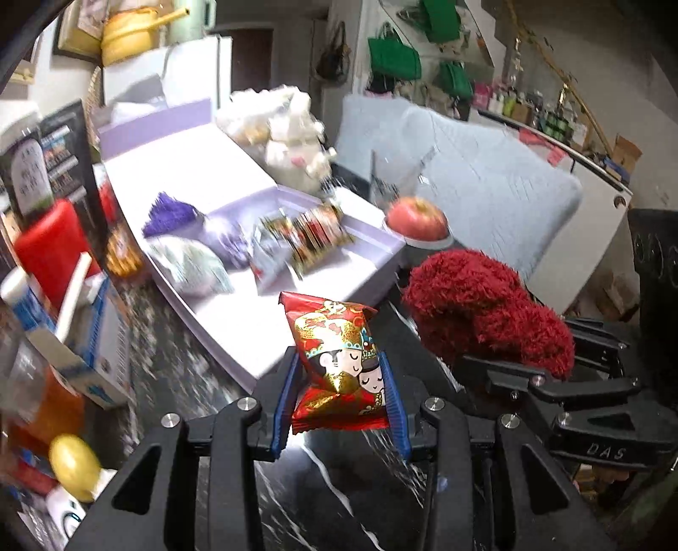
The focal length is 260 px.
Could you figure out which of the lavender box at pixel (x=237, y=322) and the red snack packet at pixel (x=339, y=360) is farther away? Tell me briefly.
Probably the lavender box.
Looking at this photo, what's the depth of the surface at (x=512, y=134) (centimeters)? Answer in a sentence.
The depth is 109.0 centimeters.
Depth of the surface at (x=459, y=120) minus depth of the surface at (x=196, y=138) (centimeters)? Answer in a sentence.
The surface at (x=459, y=120) sits 162.9 centimeters further back.
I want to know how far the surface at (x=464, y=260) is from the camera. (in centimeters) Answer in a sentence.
That's 11.9 centimeters.
